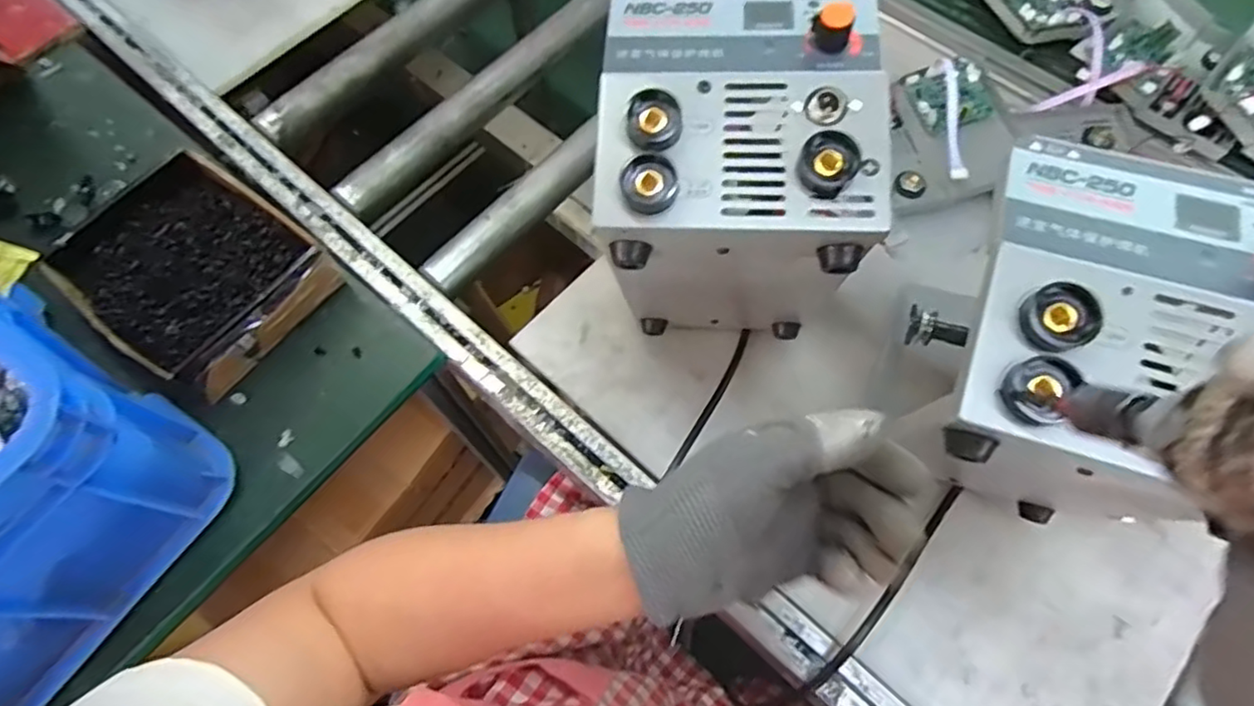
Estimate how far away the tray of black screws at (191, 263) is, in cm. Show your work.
Edges: (118, 197), (267, 354)
Actual size ≈ 20.7 cm
Size in the image = √((267 − 118)² + (354 − 197)²) = 216 px
Focal length ≈ 640 px
Distance from the camera = focal length × actual size ÷ size in the image = 640 × 20.7 ÷ 216 = 61.3 cm
